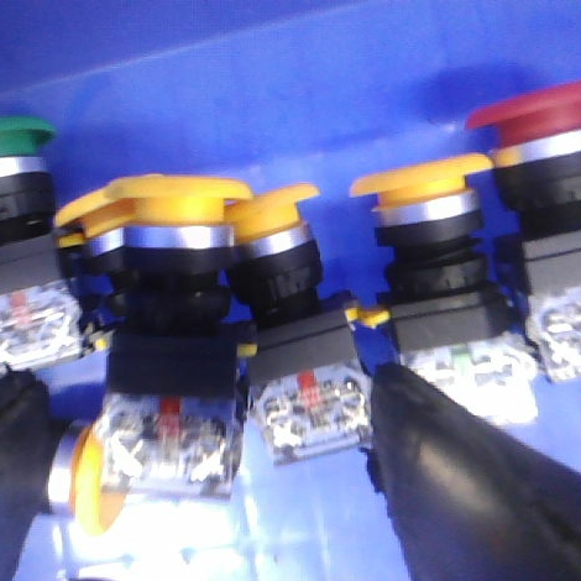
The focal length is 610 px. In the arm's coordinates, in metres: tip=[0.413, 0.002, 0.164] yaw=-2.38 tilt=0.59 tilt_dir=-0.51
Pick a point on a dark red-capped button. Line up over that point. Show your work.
Dark red-capped button: at (540, 118)
Where the gripper would land: (222, 433)
Gap right in the image ≈ 0.081 m
Gap up in the image ≈ 0.082 m
Image right, in the arm's axes = (cos(yaw), sin(yaw)) = (cos(-2.38), sin(-2.38)) = (-0.724, -0.690)
Image up, in the arm's axes = (-sin(yaw), cos(yaw)) = (0.690, -0.724)
Move = gap right × image right + gap up × image up = 0.081 × (-0.724, -0.690) + 0.082 × (0.690, -0.724) = (-0.002, -0.115) m
New position = tip + move = (0.413, 0.002) + (-0.002, -0.115) = (0.411, -0.113) m
Distance to move = √((-0.002)² + (-0.115)²) = 0.115 m
Lined up before moving (within 0.02 m)? 0.115 ≥ 0.02, so no
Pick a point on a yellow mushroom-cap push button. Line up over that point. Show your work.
Yellow mushroom-cap push button: at (169, 216)
Where the gripper would land: (222, 433)
Gap right in the image ≈ -0.011 m
Gap up in the image ≈ 0.051 m
Image right, in the arm's axes = (cos(yaw), sin(yaw)) = (cos(-2.38), sin(-2.38)) = (-0.724, -0.690)
Image up, in the arm's axes = (-sin(yaw), cos(yaw)) = (0.690, -0.724)
Move = gap right × image right + gap up × image up = -0.011 × (-0.724, -0.690) + 0.051 × (0.690, -0.724) = (0.043, -0.029) m
New position = tip + move = (0.413, 0.002) + (0.043, -0.029) = (0.456, -0.027) m
Distance to move = √(0.043² + (-0.029)²) = 0.052 m
Lined up before moving (within 0.02 m)? 0.052 ≥ 0.02, so no
